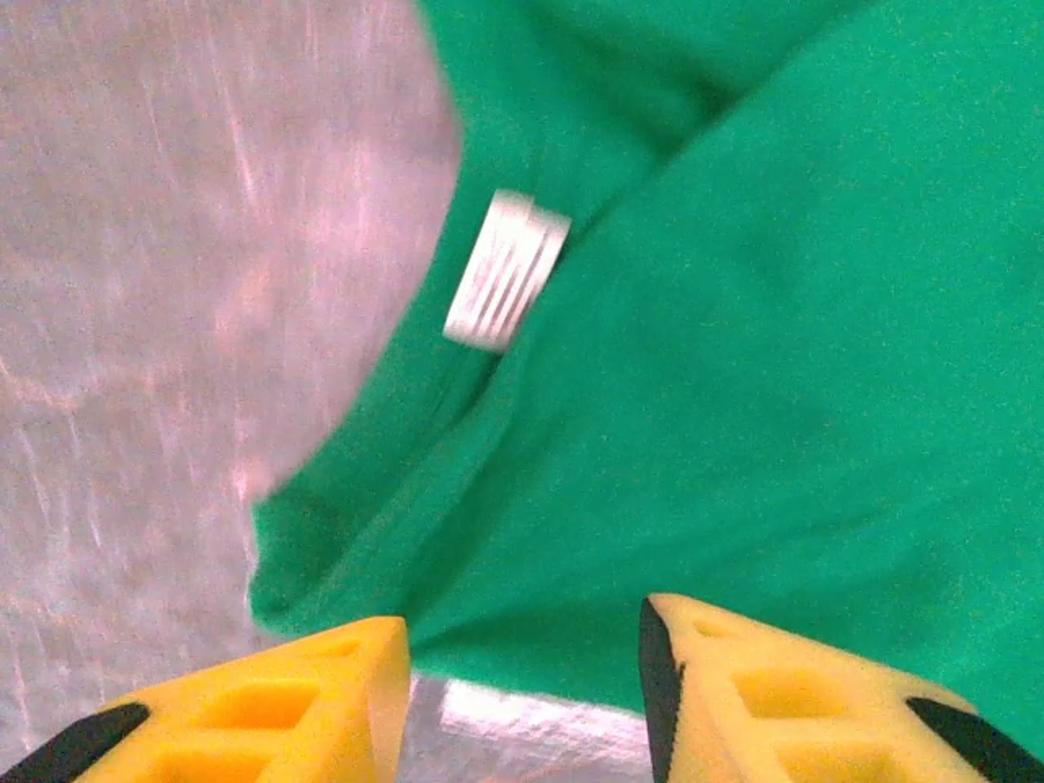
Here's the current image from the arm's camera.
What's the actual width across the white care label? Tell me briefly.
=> About 1.8 centimeters, judging by the image.
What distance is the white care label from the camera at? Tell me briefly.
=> Roughly 15.3 centimeters from the viewpoint.
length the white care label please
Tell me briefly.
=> Somewhere around 3.6 centimeters.
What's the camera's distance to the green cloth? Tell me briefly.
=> Roughly 15.3 centimeters from the viewpoint.
